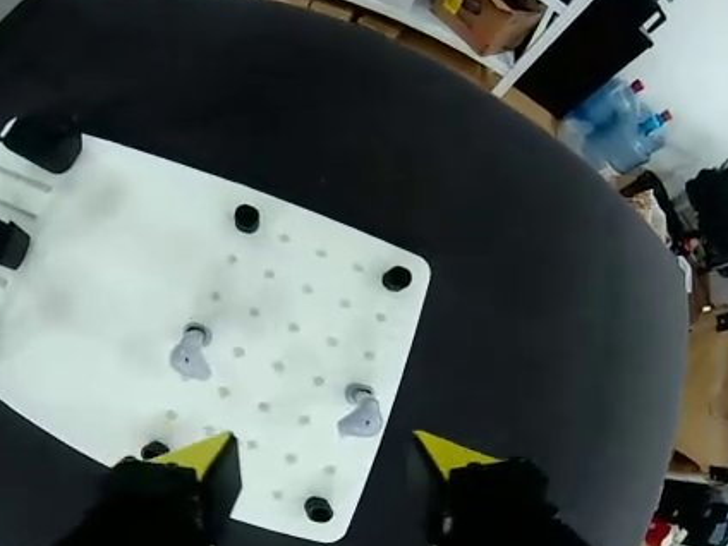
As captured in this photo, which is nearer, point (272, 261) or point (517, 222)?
point (272, 261)

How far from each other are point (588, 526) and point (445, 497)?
25.4cm

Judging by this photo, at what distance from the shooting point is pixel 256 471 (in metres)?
0.14

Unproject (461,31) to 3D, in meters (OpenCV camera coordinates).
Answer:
(0.408, -0.987, 1.202)

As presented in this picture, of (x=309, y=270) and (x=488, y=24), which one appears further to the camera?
(x=488, y=24)

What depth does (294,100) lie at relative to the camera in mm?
210

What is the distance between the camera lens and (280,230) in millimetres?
178

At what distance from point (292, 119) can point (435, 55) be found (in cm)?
150.3

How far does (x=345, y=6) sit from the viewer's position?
1.26 m

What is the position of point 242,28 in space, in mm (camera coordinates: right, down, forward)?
(-85, -188, 218)

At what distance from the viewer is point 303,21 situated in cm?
23.5

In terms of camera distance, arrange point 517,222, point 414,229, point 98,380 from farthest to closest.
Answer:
point 517,222 → point 414,229 → point 98,380

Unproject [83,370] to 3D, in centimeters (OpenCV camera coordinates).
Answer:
(-13.3, 4.3, 13.0)

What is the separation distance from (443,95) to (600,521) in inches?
14.53

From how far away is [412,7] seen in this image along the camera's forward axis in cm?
119.7

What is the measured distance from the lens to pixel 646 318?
271 millimetres

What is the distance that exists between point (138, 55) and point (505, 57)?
1570 mm

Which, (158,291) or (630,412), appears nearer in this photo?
(158,291)

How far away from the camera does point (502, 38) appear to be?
115.5cm

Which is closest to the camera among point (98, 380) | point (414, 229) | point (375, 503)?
point (98, 380)

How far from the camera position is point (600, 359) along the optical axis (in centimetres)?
23.5

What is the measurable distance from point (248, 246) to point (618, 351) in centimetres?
29.1

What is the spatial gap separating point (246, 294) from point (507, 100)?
1664mm
